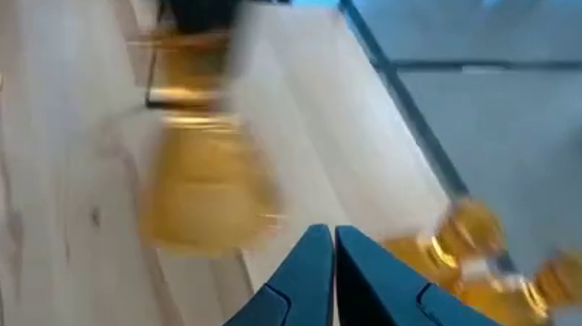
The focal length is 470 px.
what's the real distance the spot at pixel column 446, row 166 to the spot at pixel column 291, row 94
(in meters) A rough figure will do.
1.64
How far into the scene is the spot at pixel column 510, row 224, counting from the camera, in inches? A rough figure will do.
73
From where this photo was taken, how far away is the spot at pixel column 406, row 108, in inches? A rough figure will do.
81
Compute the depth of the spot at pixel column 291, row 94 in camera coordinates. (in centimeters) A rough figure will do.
42
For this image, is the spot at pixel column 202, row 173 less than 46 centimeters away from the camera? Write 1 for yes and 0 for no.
1
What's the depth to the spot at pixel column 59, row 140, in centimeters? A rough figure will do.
48
